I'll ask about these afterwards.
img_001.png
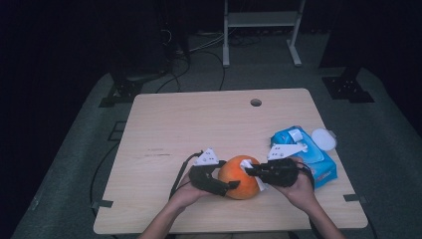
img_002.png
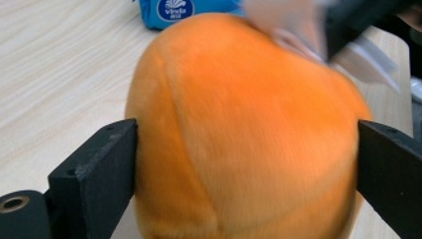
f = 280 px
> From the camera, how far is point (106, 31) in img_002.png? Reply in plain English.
0.283 metres.
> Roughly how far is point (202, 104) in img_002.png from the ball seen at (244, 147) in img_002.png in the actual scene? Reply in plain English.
About 0.019 metres apart.
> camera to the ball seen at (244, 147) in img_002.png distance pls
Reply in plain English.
Maybe 0.084 metres.
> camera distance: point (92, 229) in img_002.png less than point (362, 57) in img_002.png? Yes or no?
yes
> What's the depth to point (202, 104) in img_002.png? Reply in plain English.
Maybe 0.088 metres.
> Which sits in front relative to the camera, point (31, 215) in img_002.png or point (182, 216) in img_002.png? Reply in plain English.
Should be point (31, 215) in img_002.png.
